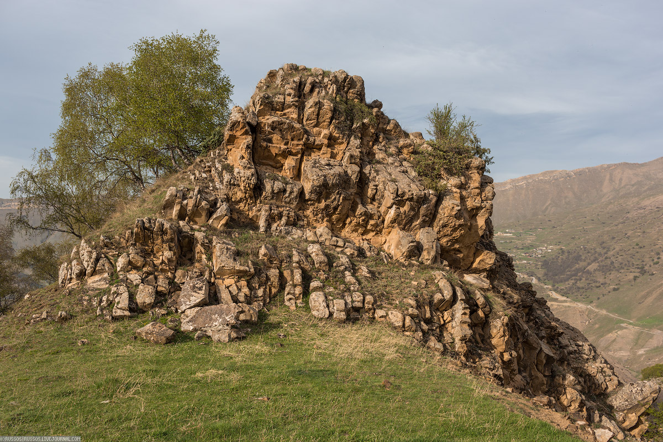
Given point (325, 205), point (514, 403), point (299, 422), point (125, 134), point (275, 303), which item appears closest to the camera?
point (299, 422)

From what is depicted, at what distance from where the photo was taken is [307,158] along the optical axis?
2323cm

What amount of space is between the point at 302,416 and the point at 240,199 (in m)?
14.9

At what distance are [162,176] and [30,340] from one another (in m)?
16.4

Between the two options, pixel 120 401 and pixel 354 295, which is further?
pixel 354 295

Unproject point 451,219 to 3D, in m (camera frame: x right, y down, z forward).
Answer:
(8.31, -0.10, 23.59)

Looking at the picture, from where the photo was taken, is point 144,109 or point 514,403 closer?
point 514,403

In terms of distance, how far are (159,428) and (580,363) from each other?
30573mm

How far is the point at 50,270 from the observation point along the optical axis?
28875 mm

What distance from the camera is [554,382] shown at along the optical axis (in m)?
22.2

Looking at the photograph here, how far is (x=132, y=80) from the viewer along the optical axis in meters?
26.7

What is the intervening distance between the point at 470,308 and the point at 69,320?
19.3 m

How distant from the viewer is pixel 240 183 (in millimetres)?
20875

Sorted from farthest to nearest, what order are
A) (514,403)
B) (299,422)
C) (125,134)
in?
(125,134), (514,403), (299,422)

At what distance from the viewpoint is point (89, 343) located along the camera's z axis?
13062 millimetres

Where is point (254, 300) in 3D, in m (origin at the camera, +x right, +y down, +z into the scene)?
(-3.67, 3.77, 16.16)

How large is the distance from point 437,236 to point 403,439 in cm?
1766

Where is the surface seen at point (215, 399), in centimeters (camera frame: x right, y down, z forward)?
(-306, 469, 895)

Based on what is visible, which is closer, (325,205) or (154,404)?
(154,404)

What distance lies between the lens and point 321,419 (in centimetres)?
829

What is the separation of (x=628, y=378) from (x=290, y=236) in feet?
150

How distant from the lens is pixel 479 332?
1838cm

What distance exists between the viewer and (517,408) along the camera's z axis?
10.9 meters
